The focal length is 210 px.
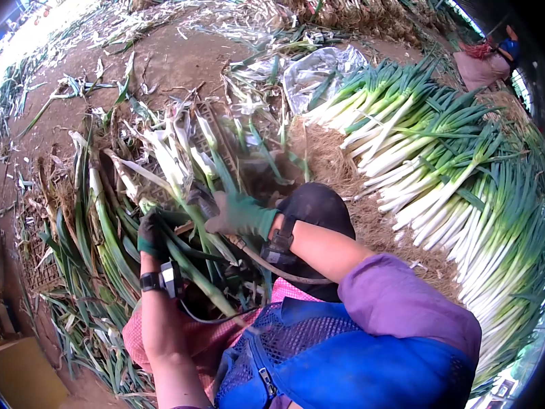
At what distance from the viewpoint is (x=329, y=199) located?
1.340 ft

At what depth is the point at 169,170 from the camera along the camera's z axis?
53.1cm

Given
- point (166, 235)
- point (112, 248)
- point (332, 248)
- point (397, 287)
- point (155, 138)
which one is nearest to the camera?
point (397, 287)

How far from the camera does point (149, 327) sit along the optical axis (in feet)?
0.918

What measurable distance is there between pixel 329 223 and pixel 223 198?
8.48 inches

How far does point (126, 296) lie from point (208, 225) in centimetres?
41.3

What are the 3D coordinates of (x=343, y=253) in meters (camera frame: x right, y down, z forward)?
(0.125, 0.086, 0.347)

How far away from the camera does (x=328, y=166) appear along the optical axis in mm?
790

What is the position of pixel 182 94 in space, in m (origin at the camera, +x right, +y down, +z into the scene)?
(-0.436, -0.550, 0.865)

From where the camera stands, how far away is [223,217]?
1.259 feet

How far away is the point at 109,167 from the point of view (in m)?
0.525

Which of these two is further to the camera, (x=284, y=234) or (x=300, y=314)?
(x=284, y=234)

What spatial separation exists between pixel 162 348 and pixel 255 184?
716 mm

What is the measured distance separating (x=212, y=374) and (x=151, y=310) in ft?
0.669

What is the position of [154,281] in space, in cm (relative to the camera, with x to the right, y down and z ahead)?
(-22.2, 14.5, 33.3)

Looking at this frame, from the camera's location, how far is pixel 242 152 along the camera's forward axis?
0.875 m

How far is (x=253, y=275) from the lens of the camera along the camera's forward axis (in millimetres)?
744

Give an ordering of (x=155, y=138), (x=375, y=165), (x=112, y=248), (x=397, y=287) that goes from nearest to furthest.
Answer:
1. (x=397, y=287)
2. (x=112, y=248)
3. (x=155, y=138)
4. (x=375, y=165)

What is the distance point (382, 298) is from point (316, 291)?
22.6 cm

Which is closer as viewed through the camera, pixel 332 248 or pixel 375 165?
pixel 332 248

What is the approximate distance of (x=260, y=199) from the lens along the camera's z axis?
846 millimetres

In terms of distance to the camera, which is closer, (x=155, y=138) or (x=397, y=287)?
(x=397, y=287)

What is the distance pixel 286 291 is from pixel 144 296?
1.032 feet
